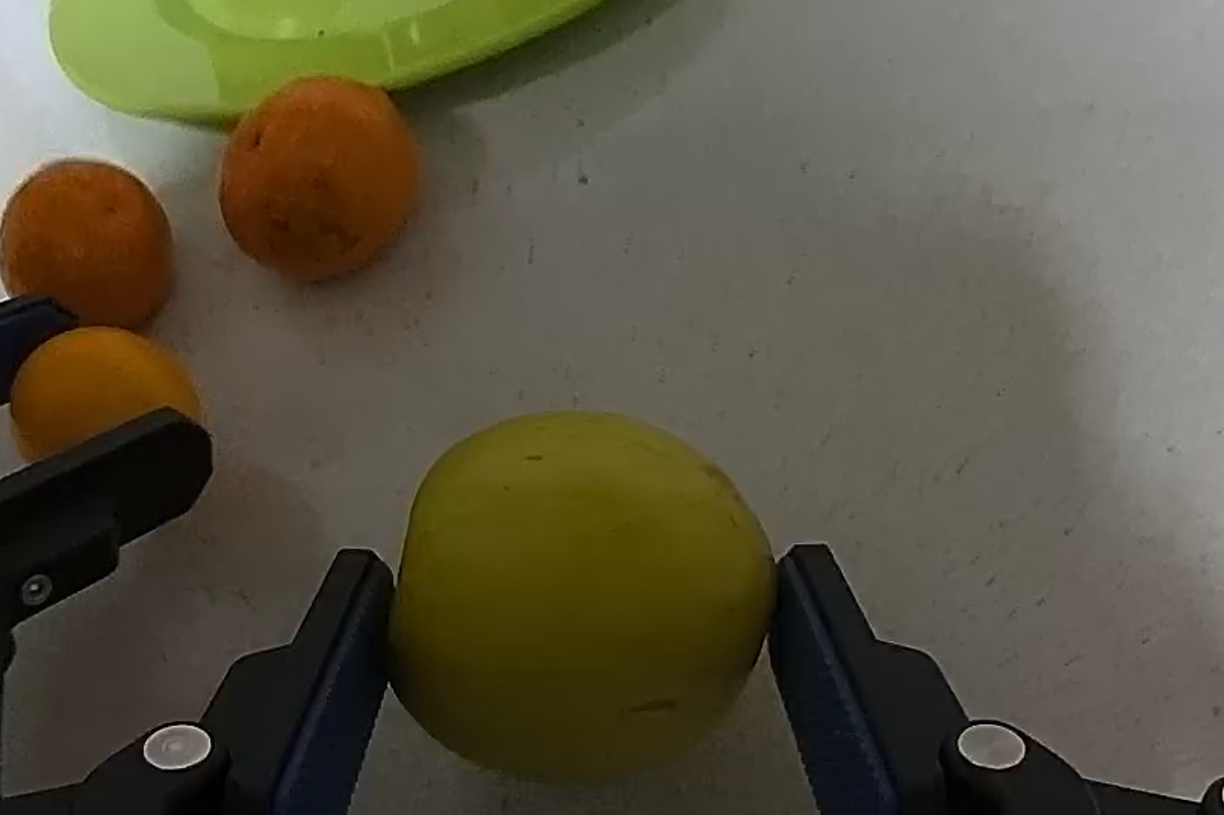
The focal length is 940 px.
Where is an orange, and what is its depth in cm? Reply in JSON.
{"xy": [319, 167], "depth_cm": 17.1}
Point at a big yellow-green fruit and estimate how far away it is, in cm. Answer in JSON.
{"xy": [587, 588], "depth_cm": 9.9}
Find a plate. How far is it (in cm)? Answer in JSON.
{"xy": [168, 15], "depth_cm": 25.4}
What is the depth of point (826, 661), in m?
0.09
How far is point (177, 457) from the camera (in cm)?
13.3
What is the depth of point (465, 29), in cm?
21.3
